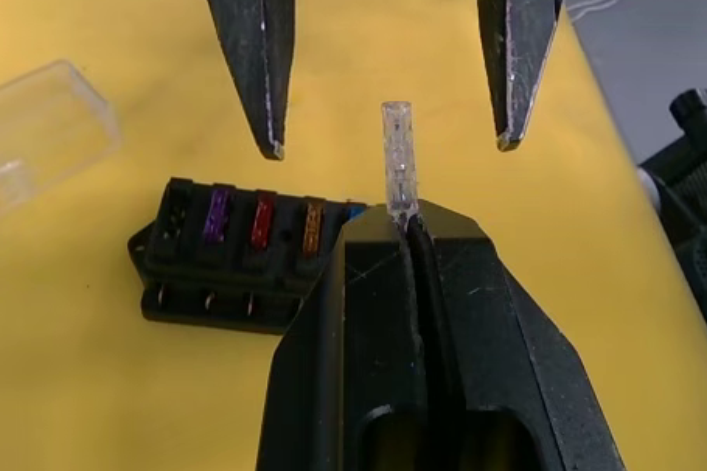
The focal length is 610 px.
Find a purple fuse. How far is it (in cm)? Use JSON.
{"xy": [215, 221], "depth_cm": 20.3}
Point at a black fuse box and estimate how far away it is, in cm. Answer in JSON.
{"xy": [229, 257], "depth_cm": 20.1}
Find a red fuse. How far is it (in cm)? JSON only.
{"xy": [264, 210], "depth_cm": 20.7}
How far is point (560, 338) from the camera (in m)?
0.067
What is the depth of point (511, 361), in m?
0.063
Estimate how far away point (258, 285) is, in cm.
20.1
